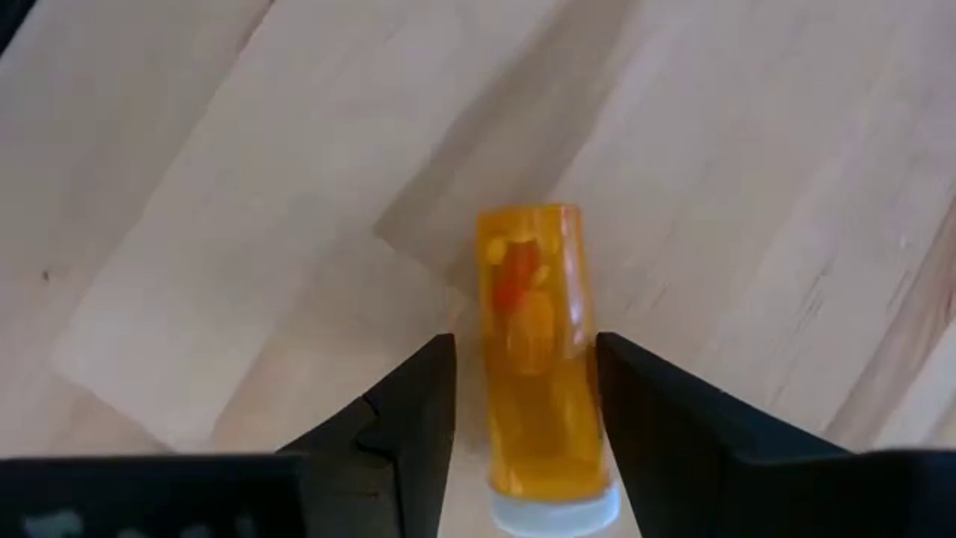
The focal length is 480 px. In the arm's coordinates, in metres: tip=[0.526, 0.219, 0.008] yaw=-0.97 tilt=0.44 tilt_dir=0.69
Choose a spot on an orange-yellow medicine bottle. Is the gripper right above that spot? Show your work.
Orange-yellow medicine bottle: at (538, 344)
Going straight down, the gripper lands at: (534, 351)
Offset right in the picture ≈ 0.000 m
Offset up in the picture ≈ 0.002 m
Picture right, in the arm's axes = (cos(yaw), sin(yaw)) = (cos(-0.97), sin(-0.97)) = (0.565, -0.825)
Picture up, in the arm's axes = (-sin(yaw), cos(yaw)) = (0.825, 0.565)
Move = offset right × picture right + offset up × picture up = 0.000 × (0.565, -0.825) + 0.002 × (0.825, 0.565) = (0.002, 0.001) m
New position = tip + move = (0.526, 0.219) + (0.002, 0.001) = (0.528, 0.220) m
Distance to move = √(0.002² + 0.001²) = 0.002 m
Lined up (within 0.02 m)? 0.002 < 0.02, so yes
